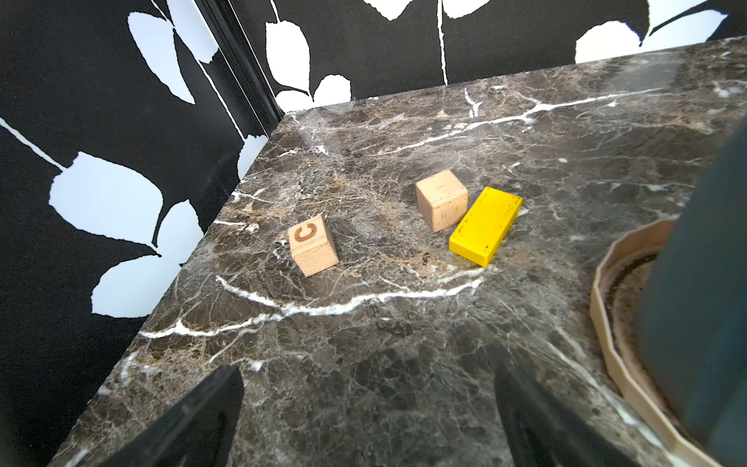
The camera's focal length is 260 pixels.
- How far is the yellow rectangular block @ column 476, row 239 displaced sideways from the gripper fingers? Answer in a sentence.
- Taken left-right from the claw, the yellow rectangular block @ column 476, row 239 is located 3.0 inches right.
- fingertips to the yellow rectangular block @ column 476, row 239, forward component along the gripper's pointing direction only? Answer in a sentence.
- The approach-axis offset between the TCP and the yellow rectangular block @ column 476, row 239 is 3.8 inches.
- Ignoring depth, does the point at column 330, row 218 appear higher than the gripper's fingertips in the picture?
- Yes.
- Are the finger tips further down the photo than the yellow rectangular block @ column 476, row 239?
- Yes.
